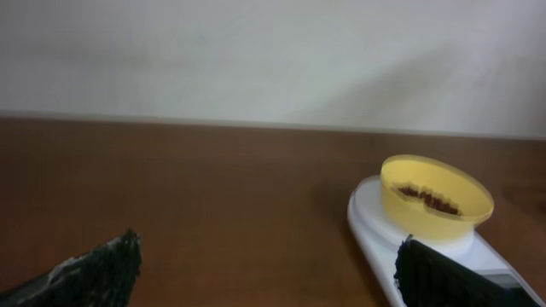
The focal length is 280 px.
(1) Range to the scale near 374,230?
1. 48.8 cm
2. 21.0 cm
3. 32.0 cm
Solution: 3. 32.0 cm
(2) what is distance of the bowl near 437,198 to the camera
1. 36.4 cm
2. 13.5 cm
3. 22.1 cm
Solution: 1. 36.4 cm
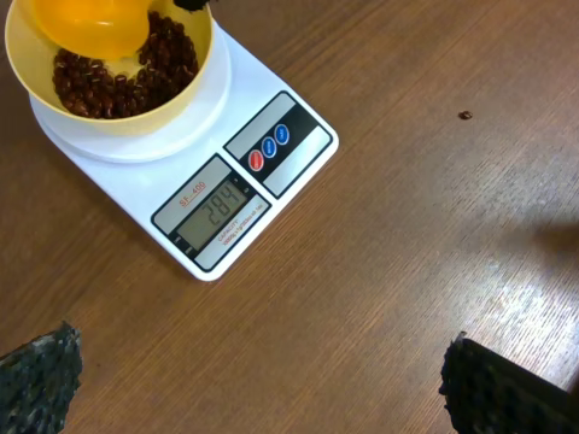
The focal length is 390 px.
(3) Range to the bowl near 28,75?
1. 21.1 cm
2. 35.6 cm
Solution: 1. 21.1 cm
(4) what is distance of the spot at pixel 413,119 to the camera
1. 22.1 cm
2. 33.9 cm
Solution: 2. 33.9 cm
